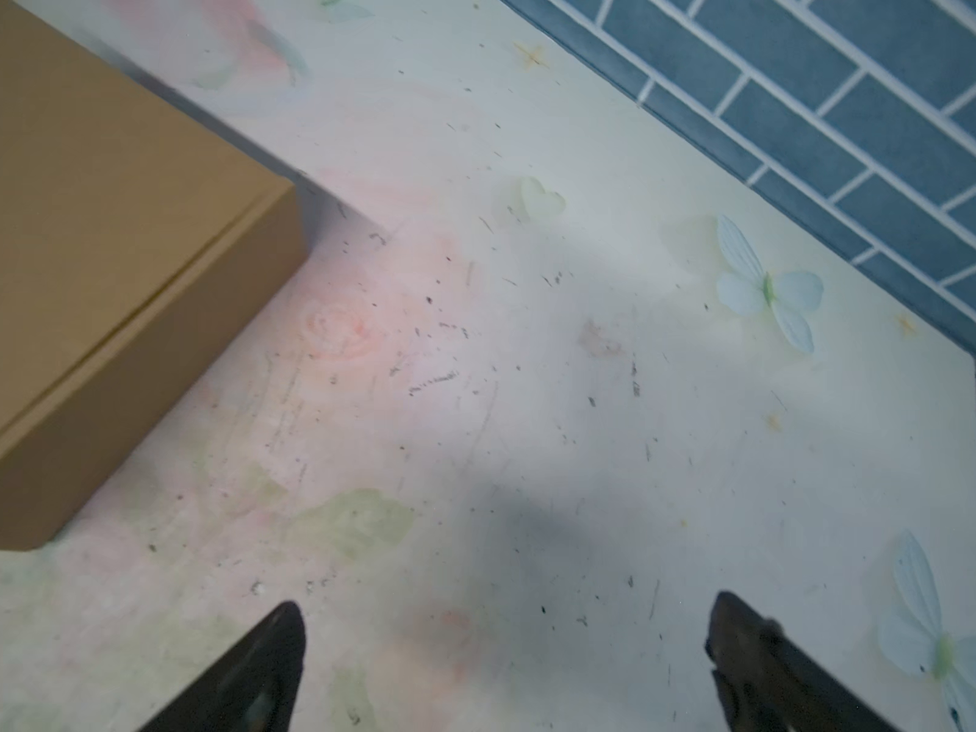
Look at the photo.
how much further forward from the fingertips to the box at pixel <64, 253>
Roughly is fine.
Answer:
~3 inches
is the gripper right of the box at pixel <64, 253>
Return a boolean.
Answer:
true
